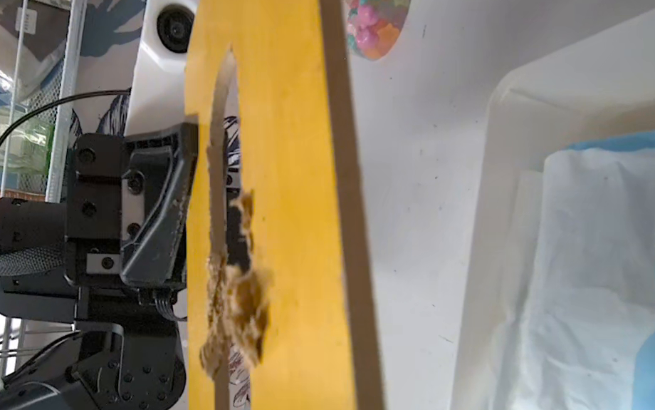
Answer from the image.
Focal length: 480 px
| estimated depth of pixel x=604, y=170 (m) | 0.200 |
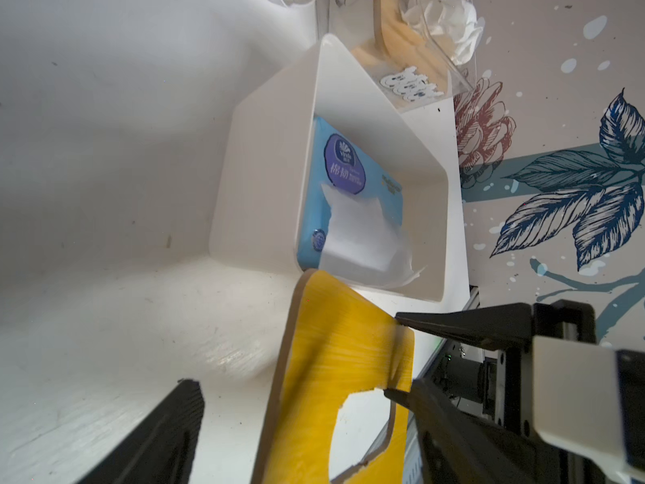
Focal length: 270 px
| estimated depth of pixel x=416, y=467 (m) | 0.396 |
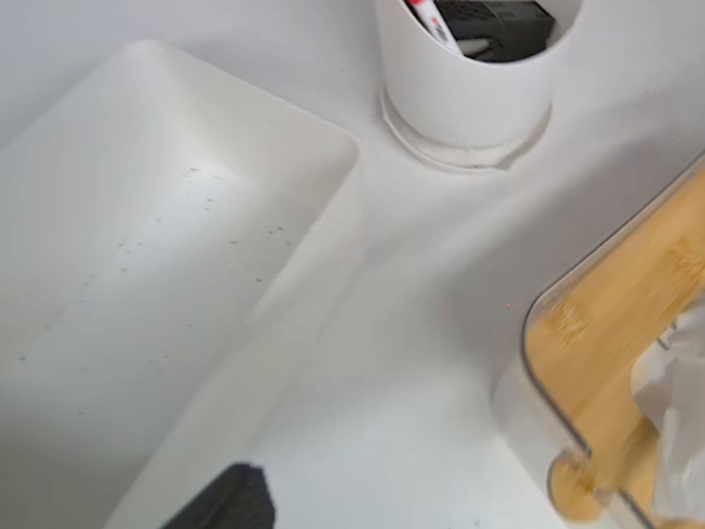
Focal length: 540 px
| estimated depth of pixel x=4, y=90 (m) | 0.408 |
